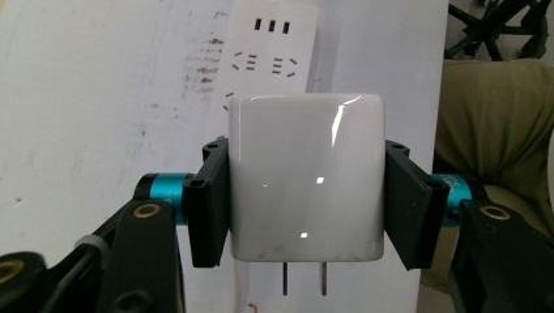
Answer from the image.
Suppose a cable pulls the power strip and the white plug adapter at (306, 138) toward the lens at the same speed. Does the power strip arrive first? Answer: no
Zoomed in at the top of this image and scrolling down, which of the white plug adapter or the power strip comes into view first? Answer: the power strip
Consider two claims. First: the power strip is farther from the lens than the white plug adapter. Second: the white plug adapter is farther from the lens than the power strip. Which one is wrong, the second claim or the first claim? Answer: the second claim
